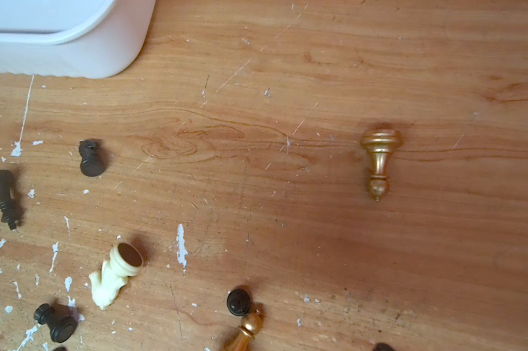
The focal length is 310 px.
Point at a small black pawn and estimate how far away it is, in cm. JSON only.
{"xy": [62, 326], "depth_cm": 21.2}
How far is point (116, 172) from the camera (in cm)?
25.0
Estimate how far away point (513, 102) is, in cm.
20.7
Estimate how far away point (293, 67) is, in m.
0.24
